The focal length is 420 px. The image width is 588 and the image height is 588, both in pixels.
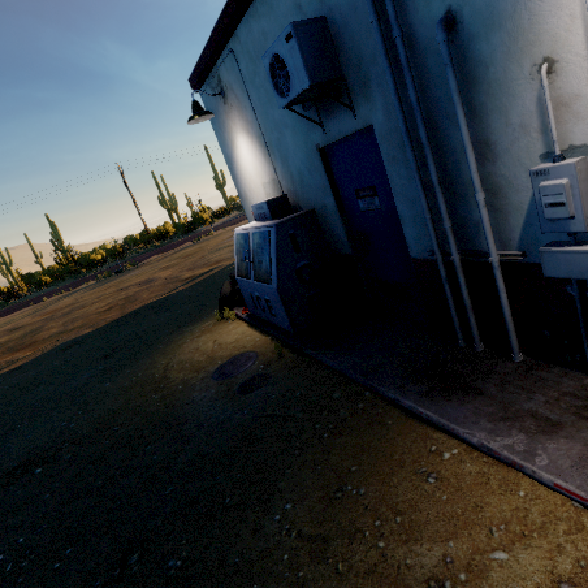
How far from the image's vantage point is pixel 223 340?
7.03 meters

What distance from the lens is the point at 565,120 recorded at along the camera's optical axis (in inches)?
92.3

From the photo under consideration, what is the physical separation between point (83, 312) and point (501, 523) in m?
17.9

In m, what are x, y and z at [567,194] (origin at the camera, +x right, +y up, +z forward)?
(1.63, 0.59, 2.37)

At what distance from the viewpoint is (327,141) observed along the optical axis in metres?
4.67

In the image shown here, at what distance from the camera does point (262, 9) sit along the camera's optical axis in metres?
4.70

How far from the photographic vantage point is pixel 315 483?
308 centimetres

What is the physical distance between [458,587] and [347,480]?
41.9 inches

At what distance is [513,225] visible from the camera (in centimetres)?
297

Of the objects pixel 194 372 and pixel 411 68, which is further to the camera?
pixel 194 372

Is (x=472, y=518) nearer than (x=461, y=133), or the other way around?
(x=472, y=518)

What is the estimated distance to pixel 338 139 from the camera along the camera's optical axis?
14.9 feet

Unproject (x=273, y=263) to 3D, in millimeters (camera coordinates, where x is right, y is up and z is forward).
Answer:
(-255, 416, 5553)

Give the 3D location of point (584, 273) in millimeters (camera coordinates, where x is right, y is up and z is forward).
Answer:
(1805, 128, 2482)

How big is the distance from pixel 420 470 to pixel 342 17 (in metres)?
3.75

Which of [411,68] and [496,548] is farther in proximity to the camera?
[411,68]

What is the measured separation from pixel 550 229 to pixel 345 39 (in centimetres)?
250

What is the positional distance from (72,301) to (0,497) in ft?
63.4

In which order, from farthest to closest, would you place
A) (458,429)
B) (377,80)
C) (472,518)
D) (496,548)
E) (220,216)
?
1. (220,216)
2. (377,80)
3. (458,429)
4. (472,518)
5. (496,548)

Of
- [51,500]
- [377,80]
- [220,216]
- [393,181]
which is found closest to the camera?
[377,80]

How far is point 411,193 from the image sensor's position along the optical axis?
12.4 ft

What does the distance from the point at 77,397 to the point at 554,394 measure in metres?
7.50

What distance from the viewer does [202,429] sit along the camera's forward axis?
4529 mm
